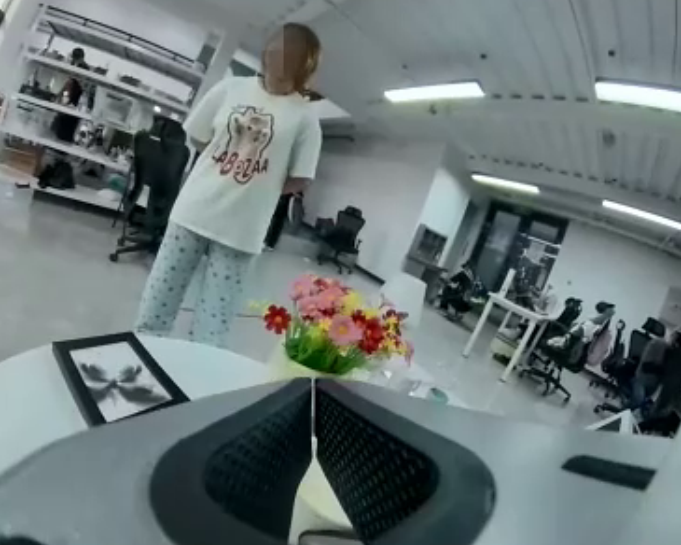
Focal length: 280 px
the spot at [407, 96] distance from lens ... 277.8 cm.
closer to camera (the spot at [306, 338] vs the spot at [359, 49]) ... The spot at [306, 338].
the spot at [306, 338] ↔ the spot at [359, 49] distance ... 359.9 cm.
